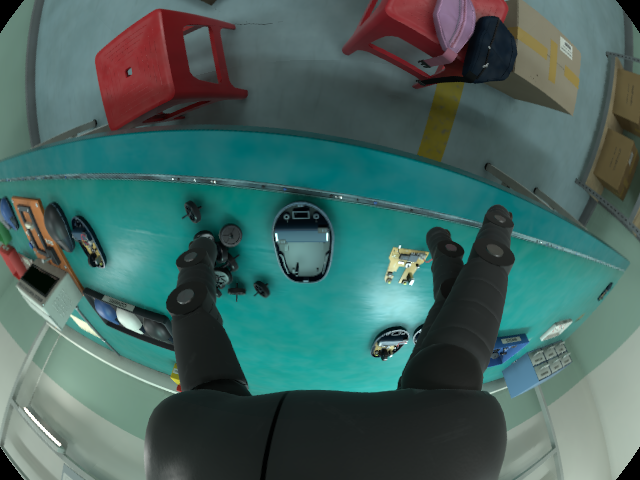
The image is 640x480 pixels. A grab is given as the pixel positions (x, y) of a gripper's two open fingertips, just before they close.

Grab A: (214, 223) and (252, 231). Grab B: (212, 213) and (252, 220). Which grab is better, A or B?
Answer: A

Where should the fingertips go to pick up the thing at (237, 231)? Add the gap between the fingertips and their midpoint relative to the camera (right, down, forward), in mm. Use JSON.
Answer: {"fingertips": [[214, 220], [251, 241]], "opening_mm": 46, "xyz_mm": [-94, -9, 234]}

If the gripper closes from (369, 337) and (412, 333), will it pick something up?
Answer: Yes

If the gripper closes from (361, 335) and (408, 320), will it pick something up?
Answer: No

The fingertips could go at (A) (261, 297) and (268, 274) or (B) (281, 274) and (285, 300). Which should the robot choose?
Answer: A

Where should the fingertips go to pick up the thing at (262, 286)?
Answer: [[252, 274], [273, 294]]

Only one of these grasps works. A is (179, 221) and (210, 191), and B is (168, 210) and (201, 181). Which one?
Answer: A

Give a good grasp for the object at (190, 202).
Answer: [[180, 194], [209, 222]]

